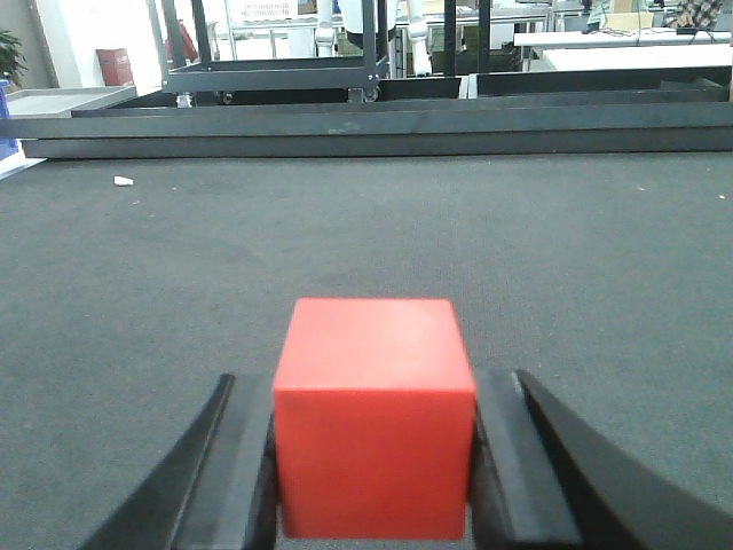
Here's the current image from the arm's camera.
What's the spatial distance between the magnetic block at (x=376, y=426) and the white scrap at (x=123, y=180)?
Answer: 95.1 cm.
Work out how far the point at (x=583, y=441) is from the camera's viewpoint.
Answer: 8.8 cm.
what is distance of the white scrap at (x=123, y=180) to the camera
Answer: 94.2 cm.
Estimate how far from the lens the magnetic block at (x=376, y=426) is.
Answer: 9.3 cm.
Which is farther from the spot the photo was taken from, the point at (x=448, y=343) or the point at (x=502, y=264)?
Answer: The point at (x=502, y=264).
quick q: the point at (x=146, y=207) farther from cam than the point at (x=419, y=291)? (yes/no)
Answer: Yes.
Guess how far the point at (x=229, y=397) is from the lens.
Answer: 10.3 cm.
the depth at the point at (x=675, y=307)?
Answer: 50.9 cm.
